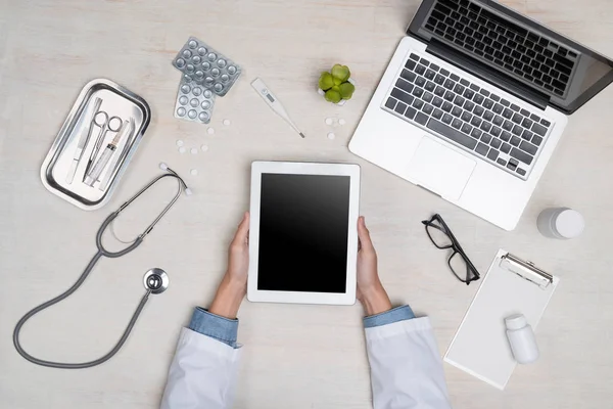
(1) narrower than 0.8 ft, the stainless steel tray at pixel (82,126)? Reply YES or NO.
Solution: YES
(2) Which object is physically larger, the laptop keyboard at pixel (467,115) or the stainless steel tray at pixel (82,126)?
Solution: the laptop keyboard
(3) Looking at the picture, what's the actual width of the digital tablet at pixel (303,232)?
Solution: 0.6 ft
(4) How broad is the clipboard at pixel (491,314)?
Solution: 0.4 ft
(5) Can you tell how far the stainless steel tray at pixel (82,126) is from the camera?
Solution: 4.8 ft
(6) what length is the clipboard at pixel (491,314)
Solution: 0.7 ft
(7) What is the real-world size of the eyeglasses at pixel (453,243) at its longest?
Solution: 0.4 ft
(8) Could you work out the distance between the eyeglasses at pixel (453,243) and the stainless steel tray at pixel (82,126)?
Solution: 2.2 ft
